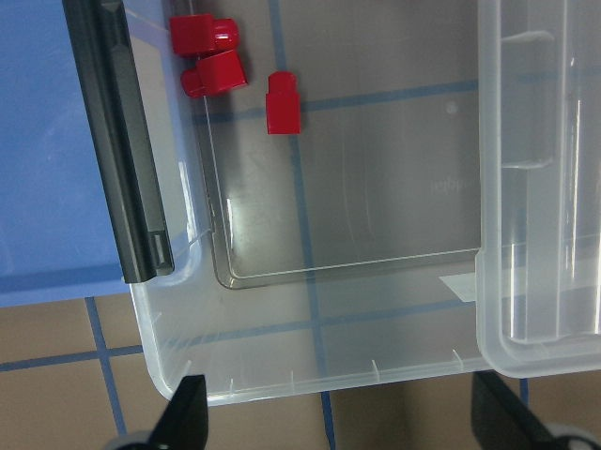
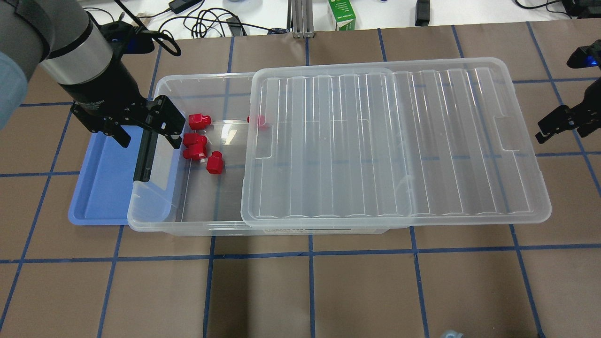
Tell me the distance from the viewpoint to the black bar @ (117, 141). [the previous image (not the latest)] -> About 10.5 inches.
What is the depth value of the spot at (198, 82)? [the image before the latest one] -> I'd estimate 15.5 inches.
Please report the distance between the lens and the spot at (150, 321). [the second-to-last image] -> The depth is 11.6 inches.
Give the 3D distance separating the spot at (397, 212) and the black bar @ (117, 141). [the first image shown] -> Somewhere around 11.5 inches.
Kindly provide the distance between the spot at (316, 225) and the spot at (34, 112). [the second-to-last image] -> 11.7 inches
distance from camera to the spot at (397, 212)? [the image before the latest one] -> It's roughly 18.2 inches from the lens.
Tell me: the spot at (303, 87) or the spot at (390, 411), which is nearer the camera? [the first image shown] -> The spot at (303, 87) is closest.
